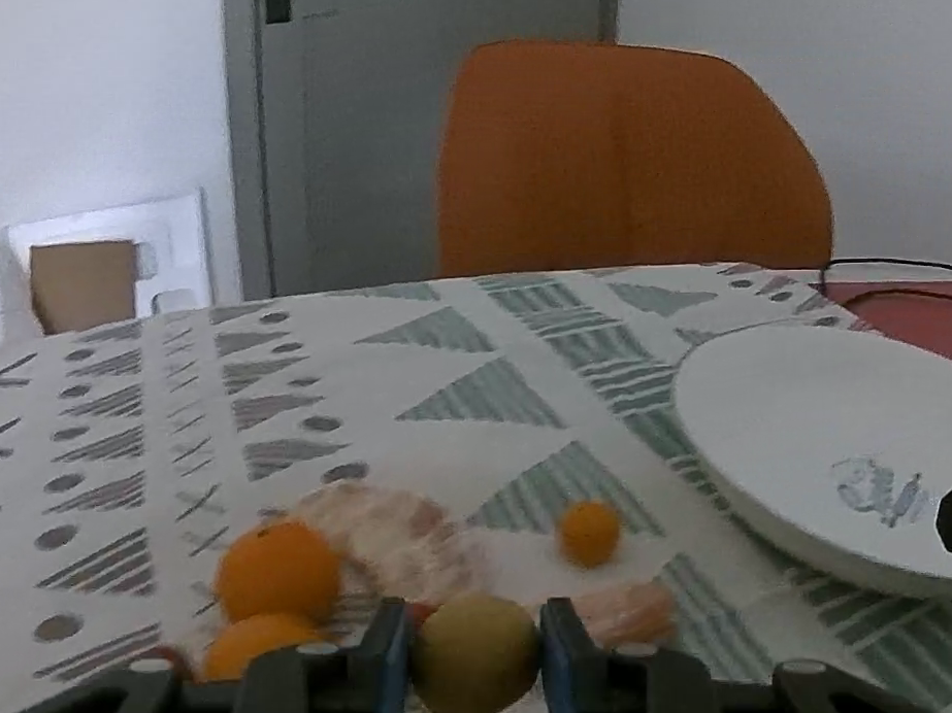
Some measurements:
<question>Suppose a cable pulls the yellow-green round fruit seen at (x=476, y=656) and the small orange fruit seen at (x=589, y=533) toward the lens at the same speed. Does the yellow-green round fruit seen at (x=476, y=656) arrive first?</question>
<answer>yes</answer>
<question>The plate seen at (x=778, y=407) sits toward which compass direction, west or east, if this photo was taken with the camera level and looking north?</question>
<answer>east</answer>
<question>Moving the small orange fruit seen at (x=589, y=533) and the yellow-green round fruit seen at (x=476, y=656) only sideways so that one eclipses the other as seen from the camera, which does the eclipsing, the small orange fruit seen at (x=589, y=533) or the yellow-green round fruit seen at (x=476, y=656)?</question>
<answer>the yellow-green round fruit</answer>
